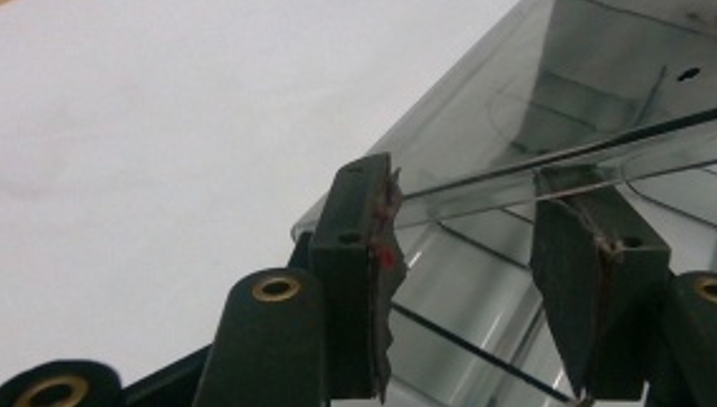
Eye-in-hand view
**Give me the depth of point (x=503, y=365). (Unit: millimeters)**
174 millimeters

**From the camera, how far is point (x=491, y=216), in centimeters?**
21.2 centimeters

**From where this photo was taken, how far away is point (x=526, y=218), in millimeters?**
212 millimeters

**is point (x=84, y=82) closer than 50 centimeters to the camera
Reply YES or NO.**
YES

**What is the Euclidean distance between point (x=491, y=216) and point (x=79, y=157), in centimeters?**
18.3 centimeters

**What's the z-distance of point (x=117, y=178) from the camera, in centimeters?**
24.6 centimeters

